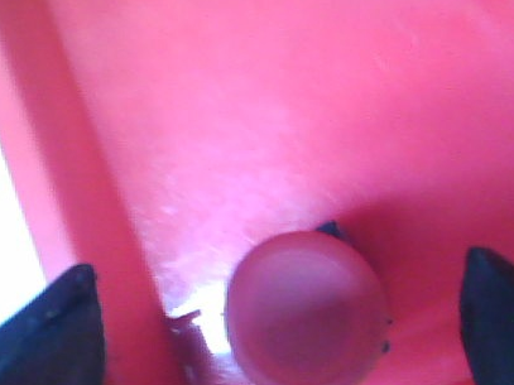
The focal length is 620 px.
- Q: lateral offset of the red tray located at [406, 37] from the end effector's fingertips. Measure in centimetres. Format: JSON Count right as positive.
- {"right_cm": 4.2}
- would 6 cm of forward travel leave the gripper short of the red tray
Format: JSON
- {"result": true}
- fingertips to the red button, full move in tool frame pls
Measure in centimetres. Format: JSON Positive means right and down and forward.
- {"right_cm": 0.4, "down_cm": 1.6, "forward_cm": 1.8}
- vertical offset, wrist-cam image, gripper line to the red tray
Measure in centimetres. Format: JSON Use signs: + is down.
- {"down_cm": -2.6}
